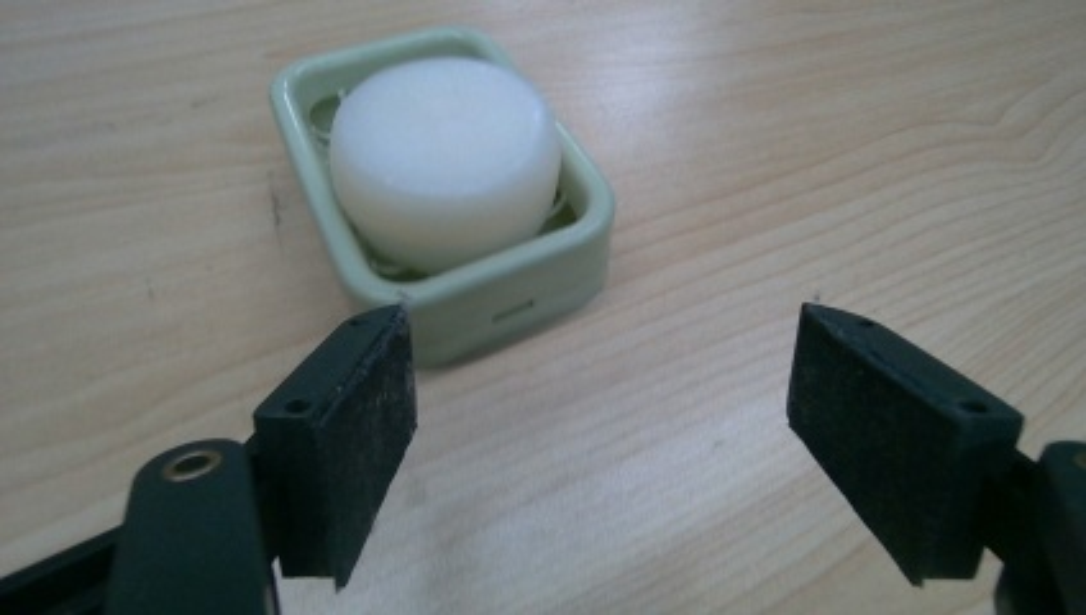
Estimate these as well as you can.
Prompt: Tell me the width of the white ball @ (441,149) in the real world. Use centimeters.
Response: roughly 6.4cm

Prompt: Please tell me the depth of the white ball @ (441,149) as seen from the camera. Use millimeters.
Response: roughly 150mm

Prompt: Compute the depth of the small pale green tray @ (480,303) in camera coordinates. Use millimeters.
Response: roughly 158mm

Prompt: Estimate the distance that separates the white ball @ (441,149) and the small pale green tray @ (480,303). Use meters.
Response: roughly 0.043m

